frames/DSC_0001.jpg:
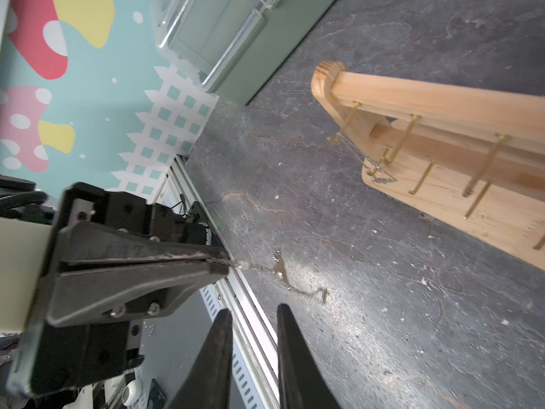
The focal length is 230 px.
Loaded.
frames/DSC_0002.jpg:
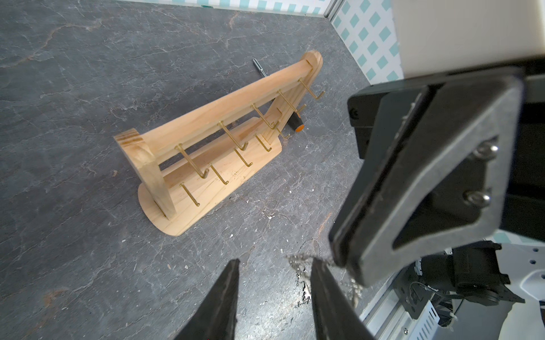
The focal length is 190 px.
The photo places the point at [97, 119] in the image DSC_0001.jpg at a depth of 20.6 in.
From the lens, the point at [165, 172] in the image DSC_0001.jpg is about 28.0 in away.
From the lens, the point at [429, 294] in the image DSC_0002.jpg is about 15.5 in away.
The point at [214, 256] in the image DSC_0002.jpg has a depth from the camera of 11.0 in.
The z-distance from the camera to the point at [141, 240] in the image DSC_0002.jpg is 10.0 in.
